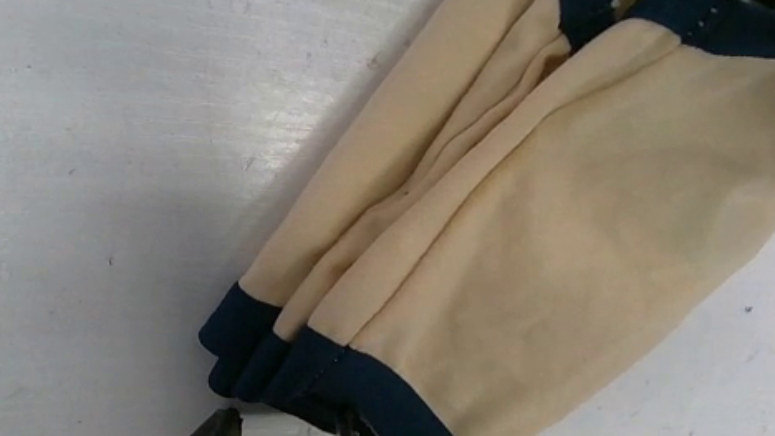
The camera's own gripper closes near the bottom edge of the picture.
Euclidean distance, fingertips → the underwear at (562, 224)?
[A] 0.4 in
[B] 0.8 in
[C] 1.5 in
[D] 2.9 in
D
